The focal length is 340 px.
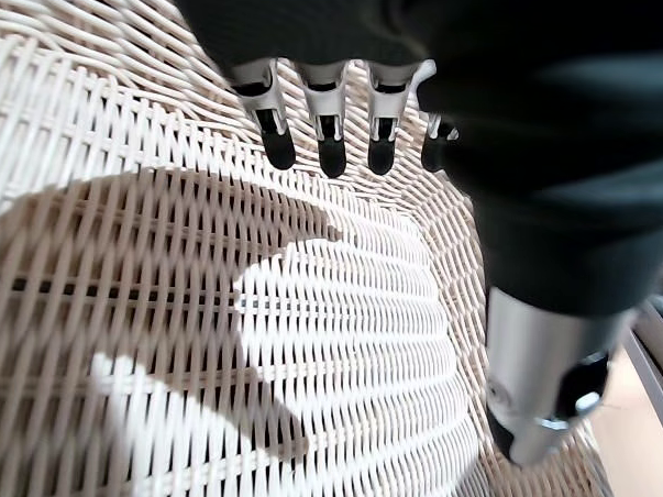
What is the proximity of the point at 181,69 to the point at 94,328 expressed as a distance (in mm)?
110

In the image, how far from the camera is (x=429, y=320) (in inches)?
9.13

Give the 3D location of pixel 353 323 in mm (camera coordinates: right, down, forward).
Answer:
(12, 40, 180)

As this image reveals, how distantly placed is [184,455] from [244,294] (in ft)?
0.19

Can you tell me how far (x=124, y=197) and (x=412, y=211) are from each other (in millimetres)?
208

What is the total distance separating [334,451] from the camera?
0.456ft

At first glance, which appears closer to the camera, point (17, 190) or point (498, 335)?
point (498, 335)

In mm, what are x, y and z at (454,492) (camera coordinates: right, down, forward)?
(66, 132, 180)

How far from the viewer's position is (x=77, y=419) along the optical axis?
0.298ft

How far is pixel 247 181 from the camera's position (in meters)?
0.17

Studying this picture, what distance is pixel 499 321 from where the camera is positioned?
2.72 inches

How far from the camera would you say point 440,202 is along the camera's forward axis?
0.28 metres

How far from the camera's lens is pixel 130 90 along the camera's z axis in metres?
0.14

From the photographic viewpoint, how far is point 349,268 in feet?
0.65

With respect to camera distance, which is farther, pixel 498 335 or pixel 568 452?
pixel 568 452

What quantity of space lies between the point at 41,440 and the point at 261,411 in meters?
0.06
